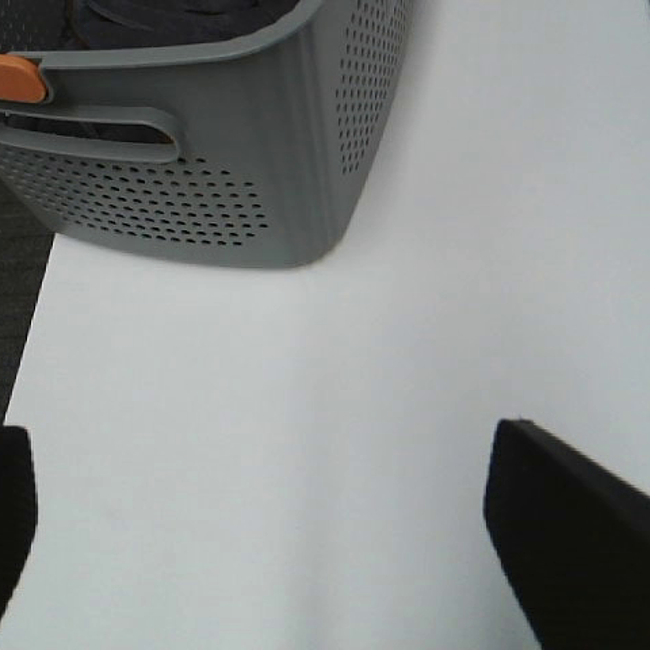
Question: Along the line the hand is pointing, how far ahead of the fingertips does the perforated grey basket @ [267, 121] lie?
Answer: 0.214 meters

